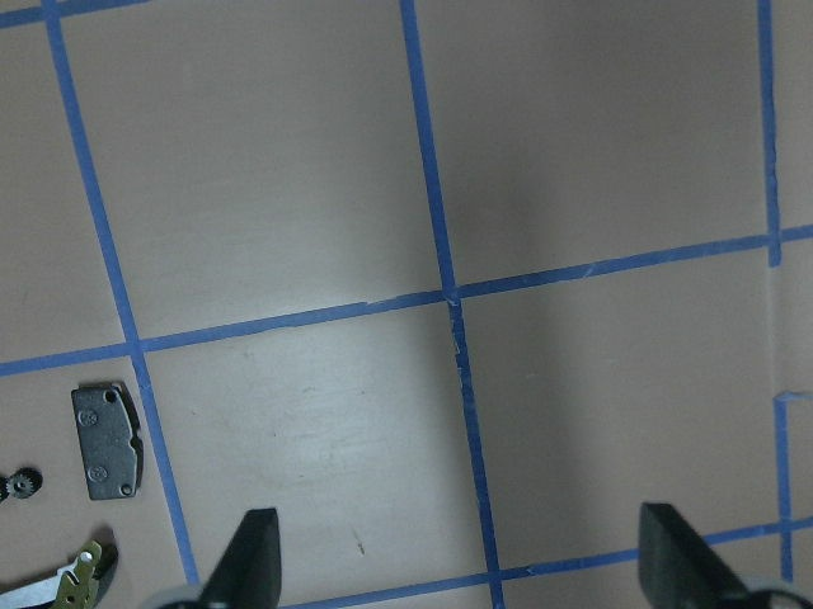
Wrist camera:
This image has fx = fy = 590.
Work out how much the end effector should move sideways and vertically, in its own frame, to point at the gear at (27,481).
left by 12.1 in, then down by 4.2 in

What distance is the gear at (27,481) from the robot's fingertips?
16.7 in

